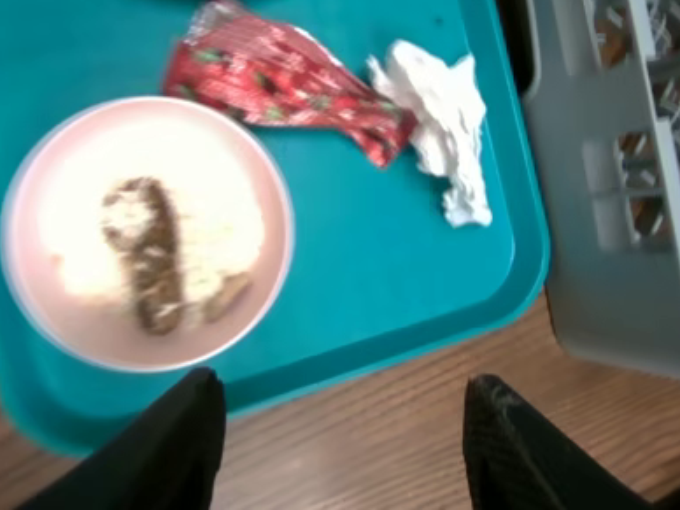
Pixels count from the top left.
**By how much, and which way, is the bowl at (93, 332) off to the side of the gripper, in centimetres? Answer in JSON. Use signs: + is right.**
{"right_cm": -11.2}

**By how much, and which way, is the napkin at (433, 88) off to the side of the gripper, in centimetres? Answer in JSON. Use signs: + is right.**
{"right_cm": 4.5}

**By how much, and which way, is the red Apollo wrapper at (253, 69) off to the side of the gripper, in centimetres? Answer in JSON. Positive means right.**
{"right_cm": -4.7}

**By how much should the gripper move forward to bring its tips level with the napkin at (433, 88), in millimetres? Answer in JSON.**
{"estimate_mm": 221}

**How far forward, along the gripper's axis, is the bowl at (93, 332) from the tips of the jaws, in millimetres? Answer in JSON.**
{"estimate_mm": 128}

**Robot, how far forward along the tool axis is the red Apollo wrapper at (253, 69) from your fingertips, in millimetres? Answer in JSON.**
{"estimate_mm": 214}

